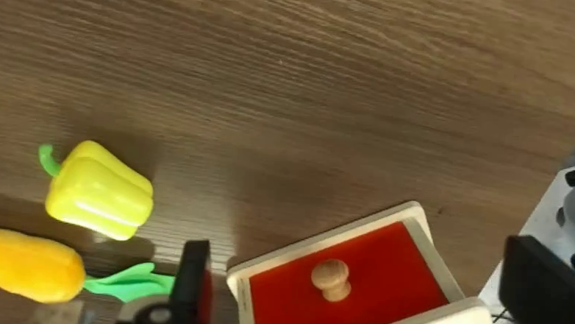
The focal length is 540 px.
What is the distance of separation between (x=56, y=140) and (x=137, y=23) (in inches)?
3.56

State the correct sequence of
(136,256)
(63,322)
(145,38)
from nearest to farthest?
(63,322) → (145,38) → (136,256)

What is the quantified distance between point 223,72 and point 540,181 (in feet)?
0.758

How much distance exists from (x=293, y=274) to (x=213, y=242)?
2.47 inches

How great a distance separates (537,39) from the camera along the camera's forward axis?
1.097ft

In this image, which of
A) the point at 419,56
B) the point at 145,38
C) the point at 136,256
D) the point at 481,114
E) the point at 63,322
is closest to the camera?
the point at 63,322

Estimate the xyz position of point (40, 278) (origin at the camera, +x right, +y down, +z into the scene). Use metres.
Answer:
(-0.158, 0.074, 0.335)

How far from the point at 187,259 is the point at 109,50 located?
209 mm

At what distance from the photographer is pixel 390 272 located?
1.056 feet

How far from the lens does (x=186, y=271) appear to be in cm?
13.2

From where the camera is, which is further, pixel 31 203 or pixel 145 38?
pixel 31 203

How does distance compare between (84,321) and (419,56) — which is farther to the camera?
(419,56)

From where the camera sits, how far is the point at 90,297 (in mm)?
387

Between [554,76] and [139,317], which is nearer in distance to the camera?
[139,317]

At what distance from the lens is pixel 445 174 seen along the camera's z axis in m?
0.372

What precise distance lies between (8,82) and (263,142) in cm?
15.5

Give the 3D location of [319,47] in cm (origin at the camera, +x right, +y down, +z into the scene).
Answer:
(1.8, -6.7, 32.3)

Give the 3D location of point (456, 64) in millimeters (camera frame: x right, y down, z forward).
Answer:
(102, -59, 336)

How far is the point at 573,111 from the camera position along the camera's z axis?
35.9 cm

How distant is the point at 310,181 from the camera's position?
0.363m

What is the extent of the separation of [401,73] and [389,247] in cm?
10.9

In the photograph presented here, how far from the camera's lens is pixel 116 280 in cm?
37.0

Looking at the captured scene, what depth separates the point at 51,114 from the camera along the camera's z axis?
325mm
